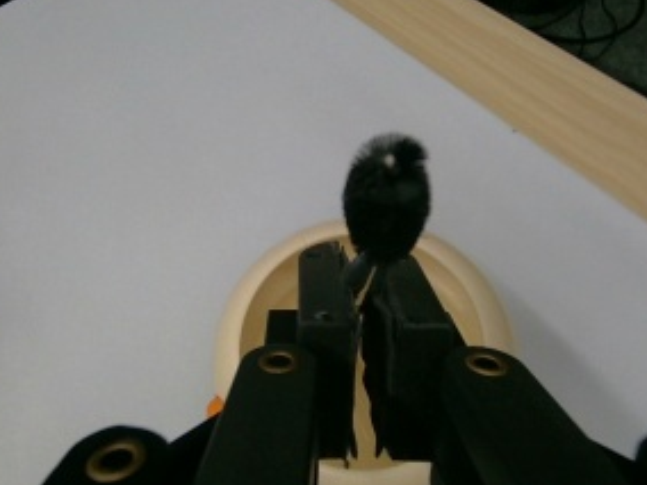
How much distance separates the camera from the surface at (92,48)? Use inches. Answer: 15.5 inches.
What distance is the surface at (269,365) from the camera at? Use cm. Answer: 7.2 centimeters.
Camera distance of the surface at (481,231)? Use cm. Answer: 27.9 centimeters.
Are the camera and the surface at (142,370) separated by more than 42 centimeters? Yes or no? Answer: No.
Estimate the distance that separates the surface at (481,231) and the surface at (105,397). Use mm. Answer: 223 millimeters.
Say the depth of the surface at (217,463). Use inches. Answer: 2.1 inches.
